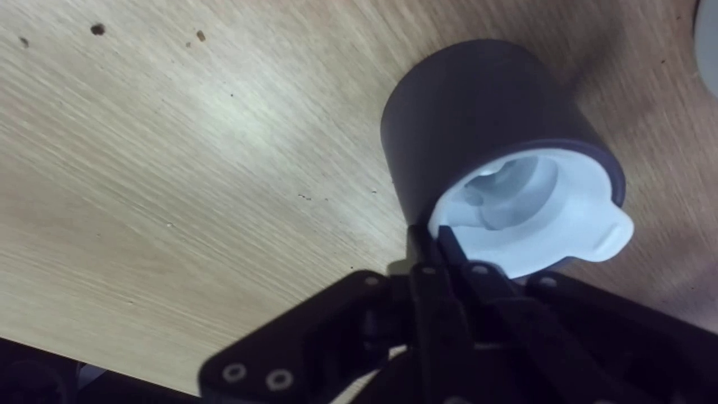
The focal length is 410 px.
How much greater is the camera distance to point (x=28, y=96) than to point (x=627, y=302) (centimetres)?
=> 8.8
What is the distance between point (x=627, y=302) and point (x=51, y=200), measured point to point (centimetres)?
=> 28.9
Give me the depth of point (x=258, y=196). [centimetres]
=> 25.4
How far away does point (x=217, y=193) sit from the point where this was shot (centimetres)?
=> 25.0
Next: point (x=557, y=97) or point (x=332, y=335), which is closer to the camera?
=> point (x=332, y=335)
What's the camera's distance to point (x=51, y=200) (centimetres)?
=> 24.4
